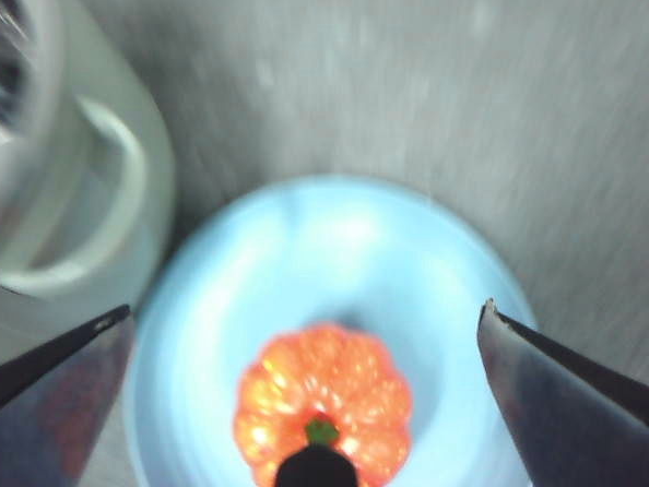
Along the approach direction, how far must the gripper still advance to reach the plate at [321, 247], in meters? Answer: 0.142 meters
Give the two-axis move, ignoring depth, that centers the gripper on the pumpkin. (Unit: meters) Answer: Right by 0.007 meters and down by 0.067 meters
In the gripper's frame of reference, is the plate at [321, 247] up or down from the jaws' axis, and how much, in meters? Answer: Down by 0.042 meters
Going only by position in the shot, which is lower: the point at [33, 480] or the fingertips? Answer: The point at [33, 480]
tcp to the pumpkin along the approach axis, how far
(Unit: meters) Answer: 0.044 meters
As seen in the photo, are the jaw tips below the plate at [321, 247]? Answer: Yes
